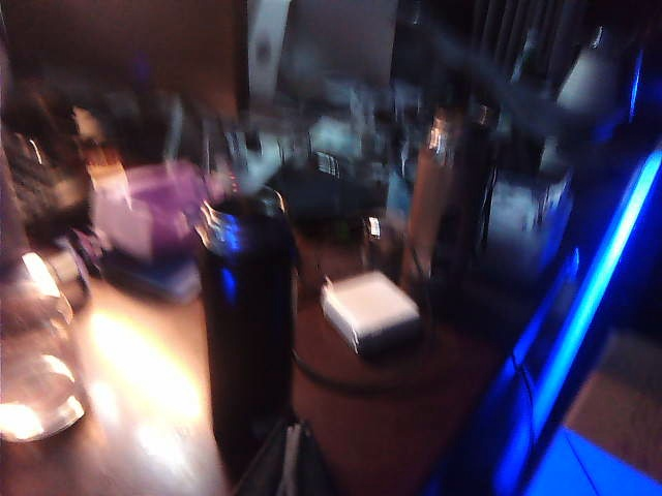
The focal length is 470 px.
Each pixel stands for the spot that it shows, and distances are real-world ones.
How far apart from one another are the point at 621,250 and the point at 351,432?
531 millimetres

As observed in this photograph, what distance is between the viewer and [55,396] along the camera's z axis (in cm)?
36.1

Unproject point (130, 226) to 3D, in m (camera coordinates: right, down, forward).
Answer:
(-0.235, -0.023, 0.539)

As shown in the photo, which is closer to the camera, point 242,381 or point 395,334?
point 242,381

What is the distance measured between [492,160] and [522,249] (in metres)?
0.15

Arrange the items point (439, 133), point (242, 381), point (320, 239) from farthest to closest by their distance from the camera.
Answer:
point (320, 239)
point (439, 133)
point (242, 381)

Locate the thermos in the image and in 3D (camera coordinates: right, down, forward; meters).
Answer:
(247, 319), at (-0.058, 0.048, 0.305)

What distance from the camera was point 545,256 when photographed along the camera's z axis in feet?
1.96

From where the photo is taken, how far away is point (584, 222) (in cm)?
78.4

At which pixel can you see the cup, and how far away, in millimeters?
[34, 357], 340 millimeters

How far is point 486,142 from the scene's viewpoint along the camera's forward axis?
459 mm

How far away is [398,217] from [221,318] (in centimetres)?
35.3

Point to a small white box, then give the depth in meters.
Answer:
(370, 309), 0.485 meters

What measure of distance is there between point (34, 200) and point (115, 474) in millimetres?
482

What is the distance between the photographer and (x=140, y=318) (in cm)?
49.4

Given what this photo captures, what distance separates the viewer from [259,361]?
0.32 metres

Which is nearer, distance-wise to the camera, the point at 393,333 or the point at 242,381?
the point at 242,381

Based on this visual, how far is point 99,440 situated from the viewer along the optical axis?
1.193ft

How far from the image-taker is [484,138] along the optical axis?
1.498ft

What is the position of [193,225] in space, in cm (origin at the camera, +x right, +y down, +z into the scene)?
(-17.6, -2.6, 57.8)
